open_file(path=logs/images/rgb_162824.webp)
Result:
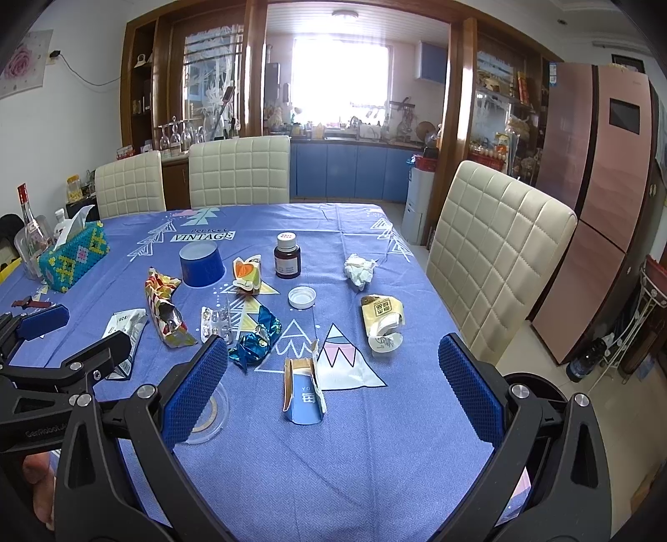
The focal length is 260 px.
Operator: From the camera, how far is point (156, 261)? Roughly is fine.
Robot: 0.5 metres or so.
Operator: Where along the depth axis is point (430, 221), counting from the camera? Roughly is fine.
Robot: It's 2.1 metres away.
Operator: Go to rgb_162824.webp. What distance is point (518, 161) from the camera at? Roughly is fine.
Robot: Estimated at 1.5 metres.
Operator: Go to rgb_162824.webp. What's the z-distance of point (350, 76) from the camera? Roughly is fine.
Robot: Looks like 2.8 metres.
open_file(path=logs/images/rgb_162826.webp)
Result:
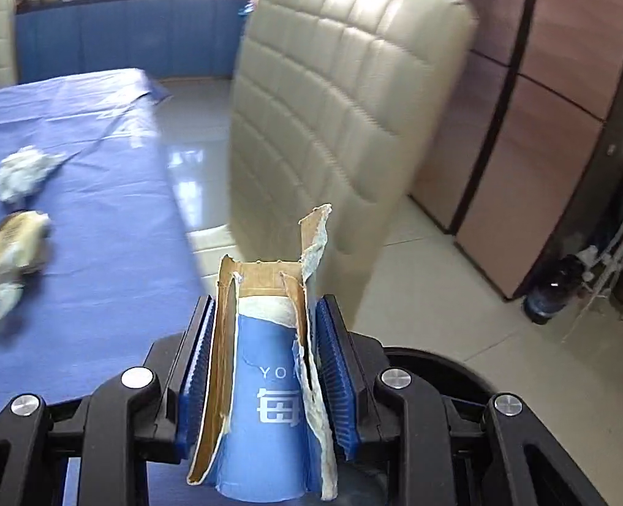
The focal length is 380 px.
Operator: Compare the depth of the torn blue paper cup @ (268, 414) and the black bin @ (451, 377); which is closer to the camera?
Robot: It looks like the torn blue paper cup is nearer.
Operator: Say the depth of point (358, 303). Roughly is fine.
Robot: It's about 0.4 metres away.
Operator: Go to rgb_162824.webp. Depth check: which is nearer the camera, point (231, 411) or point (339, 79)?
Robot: Pretty sure it's point (231, 411).
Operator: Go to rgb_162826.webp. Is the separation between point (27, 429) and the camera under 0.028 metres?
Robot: Nope
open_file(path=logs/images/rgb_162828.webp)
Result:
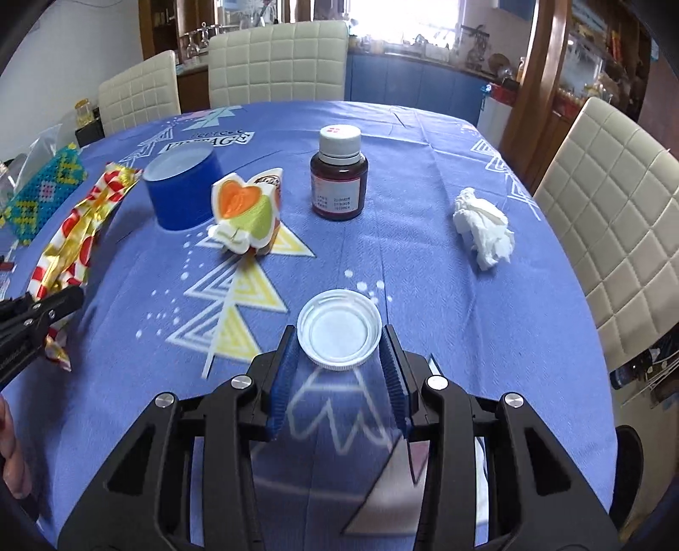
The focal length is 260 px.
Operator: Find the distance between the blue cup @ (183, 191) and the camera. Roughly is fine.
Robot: Depth: 0.2 metres.
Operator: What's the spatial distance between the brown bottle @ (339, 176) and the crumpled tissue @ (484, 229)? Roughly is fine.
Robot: 0.1 metres
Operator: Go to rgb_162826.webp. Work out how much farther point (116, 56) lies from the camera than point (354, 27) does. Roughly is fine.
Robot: Something like 2.1 metres.
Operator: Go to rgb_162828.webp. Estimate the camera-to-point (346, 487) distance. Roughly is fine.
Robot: I'd say 0.1 metres.
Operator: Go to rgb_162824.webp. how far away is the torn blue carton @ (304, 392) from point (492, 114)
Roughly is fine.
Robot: Close to 2.4 metres.
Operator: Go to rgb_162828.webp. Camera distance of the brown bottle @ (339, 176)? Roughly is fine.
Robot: Looks like 0.2 metres.
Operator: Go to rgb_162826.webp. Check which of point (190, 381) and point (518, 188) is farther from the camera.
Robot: Point (518, 188).
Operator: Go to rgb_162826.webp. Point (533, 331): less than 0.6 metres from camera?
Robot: Nope
